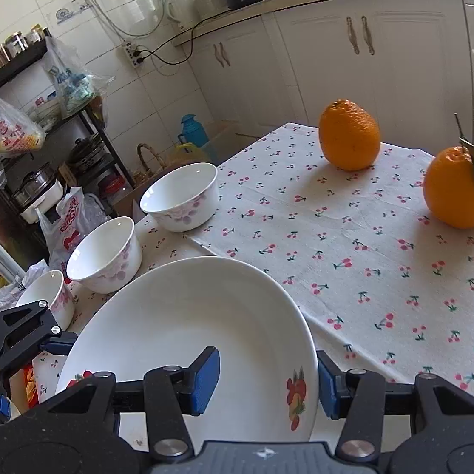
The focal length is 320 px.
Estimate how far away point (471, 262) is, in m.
0.252
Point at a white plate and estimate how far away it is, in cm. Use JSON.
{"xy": [185, 306], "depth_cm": 19.6}
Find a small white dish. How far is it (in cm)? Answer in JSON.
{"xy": [180, 212], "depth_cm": 36.5}
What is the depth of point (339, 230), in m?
0.327
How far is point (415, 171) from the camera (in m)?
0.356
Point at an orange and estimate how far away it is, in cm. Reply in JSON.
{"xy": [347, 131], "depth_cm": 34.3}
